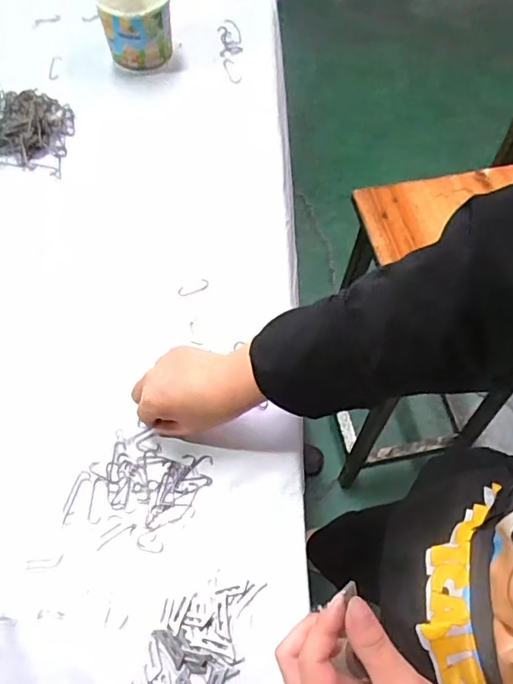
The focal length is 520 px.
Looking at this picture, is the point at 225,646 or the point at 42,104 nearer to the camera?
the point at 225,646

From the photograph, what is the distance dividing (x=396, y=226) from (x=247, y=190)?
0.850 feet

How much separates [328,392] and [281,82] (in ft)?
1.73

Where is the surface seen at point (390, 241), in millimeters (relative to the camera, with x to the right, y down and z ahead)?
(203, -142, 821)

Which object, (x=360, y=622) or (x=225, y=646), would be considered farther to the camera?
(x=225, y=646)

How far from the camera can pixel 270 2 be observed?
833 millimetres

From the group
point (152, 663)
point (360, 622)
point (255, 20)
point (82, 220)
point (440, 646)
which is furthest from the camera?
point (255, 20)

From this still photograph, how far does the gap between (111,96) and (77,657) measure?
0.65 metres

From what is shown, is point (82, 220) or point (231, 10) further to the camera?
point (231, 10)

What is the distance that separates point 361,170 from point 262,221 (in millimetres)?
1126

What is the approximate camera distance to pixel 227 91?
763mm

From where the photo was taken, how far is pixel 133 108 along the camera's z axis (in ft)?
2.40

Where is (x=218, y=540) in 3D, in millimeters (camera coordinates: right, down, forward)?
(-32, 170, 426)

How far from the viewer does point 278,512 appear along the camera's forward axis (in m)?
0.44

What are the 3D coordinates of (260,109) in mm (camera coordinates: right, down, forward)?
(8, -290, 746)

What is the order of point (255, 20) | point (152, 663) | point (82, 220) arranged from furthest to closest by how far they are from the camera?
point (255, 20)
point (82, 220)
point (152, 663)

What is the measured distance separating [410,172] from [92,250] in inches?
57.11

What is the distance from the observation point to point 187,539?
1.404 feet

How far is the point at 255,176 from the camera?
2.377 feet

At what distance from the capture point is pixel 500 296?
305 millimetres

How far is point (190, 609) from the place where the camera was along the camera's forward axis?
1.287ft

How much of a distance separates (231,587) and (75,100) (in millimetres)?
620

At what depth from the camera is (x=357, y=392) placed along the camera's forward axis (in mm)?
401
